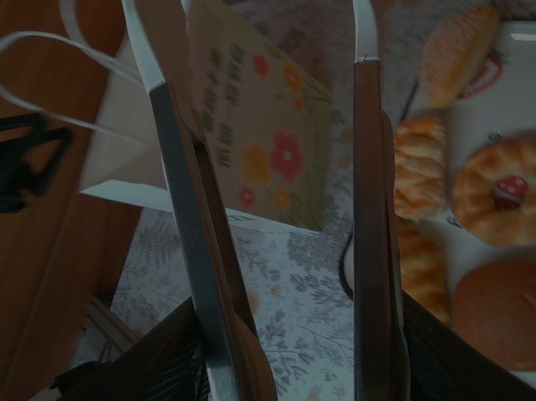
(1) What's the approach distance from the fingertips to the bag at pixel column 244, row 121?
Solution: Around 288 mm.
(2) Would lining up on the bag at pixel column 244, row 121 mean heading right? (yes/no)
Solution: No.
